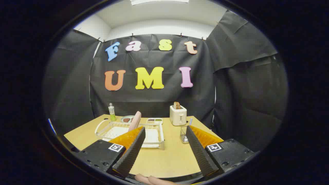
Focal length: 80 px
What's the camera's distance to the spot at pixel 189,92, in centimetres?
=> 102.2
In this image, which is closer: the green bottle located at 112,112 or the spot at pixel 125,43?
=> green bottle located at 112,112
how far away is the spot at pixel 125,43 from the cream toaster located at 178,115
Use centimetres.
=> 131.1
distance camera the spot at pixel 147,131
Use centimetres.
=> 53.7
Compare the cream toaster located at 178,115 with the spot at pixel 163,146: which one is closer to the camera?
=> spot at pixel 163,146
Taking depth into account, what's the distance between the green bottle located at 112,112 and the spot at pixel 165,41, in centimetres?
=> 126.6
